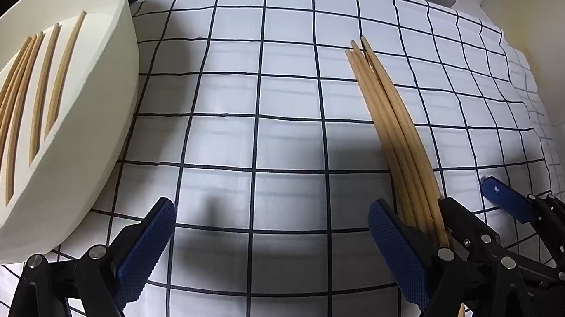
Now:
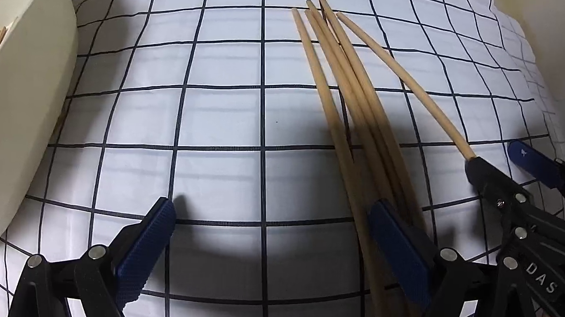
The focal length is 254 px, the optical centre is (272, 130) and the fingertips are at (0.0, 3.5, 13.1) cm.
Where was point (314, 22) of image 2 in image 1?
[358, 61]
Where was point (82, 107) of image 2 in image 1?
[151, 126]
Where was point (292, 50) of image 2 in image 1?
[343, 88]
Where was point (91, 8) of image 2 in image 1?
[145, 26]
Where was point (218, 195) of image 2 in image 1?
[293, 209]
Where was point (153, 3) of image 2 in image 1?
[212, 30]
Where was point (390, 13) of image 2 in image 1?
[418, 54]
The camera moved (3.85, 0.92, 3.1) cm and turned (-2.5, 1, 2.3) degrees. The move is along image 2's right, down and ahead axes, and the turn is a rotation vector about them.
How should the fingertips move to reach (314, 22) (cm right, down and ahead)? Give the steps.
Match in image 1: (358, 61)
Lens distortion: too large to triangulate
Estimated depth: about 17.2 cm
Right of the camera: about 3.1 cm
Down from the camera: about -8.0 cm
From the fingertips = (right, down, depth) - fingertips = (3.1, -8.0, 17.2) - (0.0, 3.5, 13.1) = (3.1, -11.5, 4.1) cm
Is that point where the fingertips would close? no
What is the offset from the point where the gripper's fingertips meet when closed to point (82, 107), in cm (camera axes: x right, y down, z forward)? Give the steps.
Match in image 1: (151, 126)
Lens distortion: too large to triangulate
Estimated depth: about 13.7 cm
Right of the camera: about -13.0 cm
Down from the camera: about -1.6 cm
From the fingertips = (right, down, depth) - fingertips = (-13.0, -1.6, 13.7) - (0.0, 3.5, 13.1) = (-13.0, -5.1, 0.6) cm
Is that point where the fingertips would close? no
